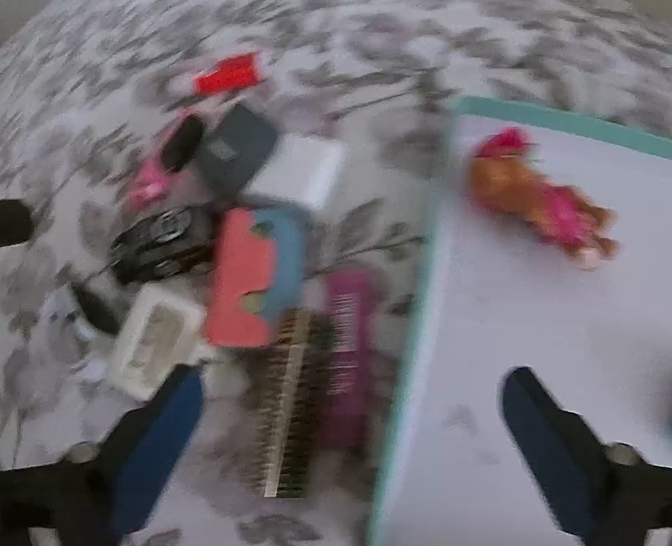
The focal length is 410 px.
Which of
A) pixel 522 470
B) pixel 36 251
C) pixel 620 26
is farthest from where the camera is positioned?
pixel 620 26

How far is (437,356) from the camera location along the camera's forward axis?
172 millimetres

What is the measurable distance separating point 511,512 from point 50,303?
10.92 inches

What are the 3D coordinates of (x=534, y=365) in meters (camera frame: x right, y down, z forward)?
(0.087, 0.042, 0.162)

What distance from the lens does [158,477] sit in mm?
78

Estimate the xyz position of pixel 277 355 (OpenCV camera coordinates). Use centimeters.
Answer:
(-2.4, 3.4, 16.6)

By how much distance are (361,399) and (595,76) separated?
273 millimetres

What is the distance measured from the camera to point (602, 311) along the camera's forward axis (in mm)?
165

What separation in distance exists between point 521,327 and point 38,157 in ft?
1.26

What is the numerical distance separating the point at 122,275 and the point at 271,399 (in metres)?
0.11

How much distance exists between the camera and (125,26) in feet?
1.18

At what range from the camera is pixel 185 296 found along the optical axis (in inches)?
8.05

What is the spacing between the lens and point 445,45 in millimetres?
257

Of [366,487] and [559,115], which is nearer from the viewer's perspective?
[366,487]

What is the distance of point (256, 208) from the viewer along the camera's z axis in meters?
0.20

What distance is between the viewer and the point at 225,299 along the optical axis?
0.18m

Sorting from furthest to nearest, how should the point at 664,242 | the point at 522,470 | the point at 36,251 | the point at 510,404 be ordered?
the point at 36,251, the point at 664,242, the point at 522,470, the point at 510,404

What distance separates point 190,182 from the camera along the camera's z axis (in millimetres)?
235

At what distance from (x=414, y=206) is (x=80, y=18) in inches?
21.98

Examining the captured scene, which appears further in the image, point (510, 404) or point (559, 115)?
point (559, 115)

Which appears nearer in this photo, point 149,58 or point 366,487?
point 366,487

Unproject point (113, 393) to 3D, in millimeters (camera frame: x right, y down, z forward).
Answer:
(-117, 64, 186)

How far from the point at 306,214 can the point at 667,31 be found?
0.41m
